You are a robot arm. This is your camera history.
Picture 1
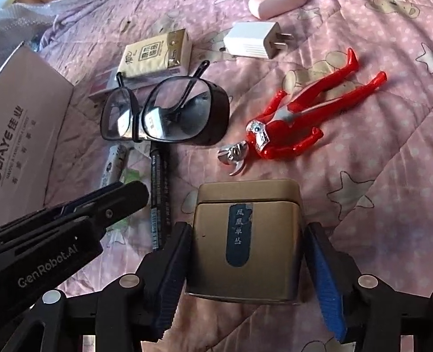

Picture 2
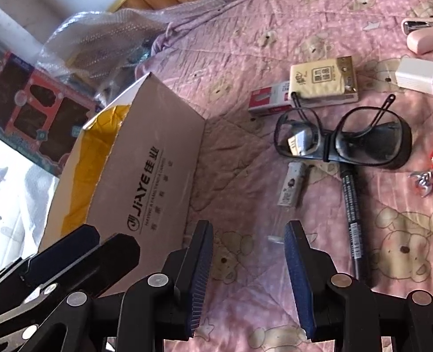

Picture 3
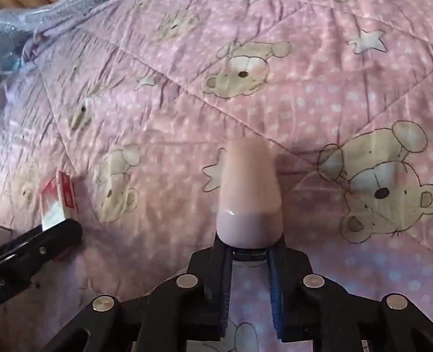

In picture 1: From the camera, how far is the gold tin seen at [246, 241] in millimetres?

106 mm

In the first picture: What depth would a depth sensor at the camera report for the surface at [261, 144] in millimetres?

163 mm

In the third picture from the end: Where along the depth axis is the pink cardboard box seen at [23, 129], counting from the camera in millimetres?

279 mm

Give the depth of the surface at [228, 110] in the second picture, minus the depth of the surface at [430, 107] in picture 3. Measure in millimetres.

291 mm

